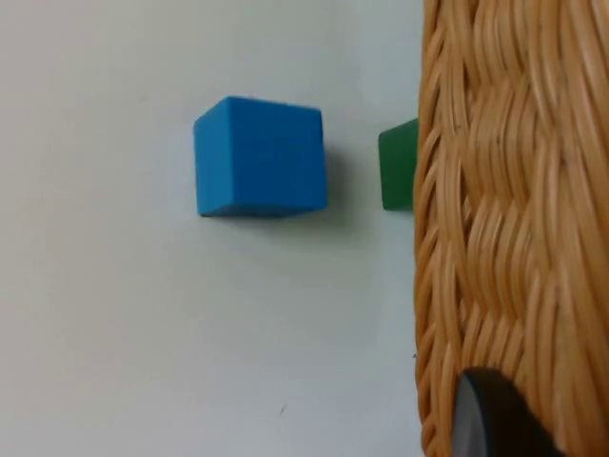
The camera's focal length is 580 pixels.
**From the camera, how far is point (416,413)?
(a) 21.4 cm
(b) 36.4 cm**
(b) 36.4 cm

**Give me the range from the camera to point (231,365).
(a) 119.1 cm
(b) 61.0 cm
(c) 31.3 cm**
(c) 31.3 cm

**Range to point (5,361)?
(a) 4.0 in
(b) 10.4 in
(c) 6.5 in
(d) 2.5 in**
(b) 10.4 in

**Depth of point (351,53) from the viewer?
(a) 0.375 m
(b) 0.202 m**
(a) 0.375 m

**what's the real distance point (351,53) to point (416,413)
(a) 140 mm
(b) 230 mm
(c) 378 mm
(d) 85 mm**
(b) 230 mm

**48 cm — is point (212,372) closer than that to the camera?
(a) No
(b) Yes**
(b) Yes

